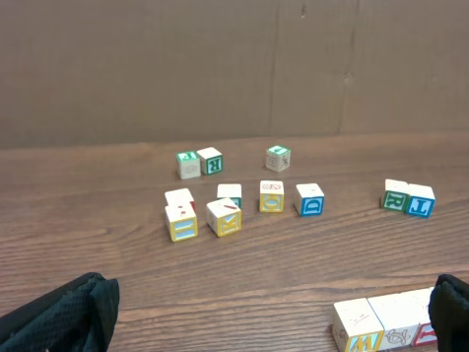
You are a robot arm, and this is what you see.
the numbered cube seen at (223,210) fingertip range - 28.0 cm
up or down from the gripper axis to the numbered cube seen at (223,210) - down
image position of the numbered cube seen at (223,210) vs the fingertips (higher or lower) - higher
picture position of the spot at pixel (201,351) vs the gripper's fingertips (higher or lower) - lower
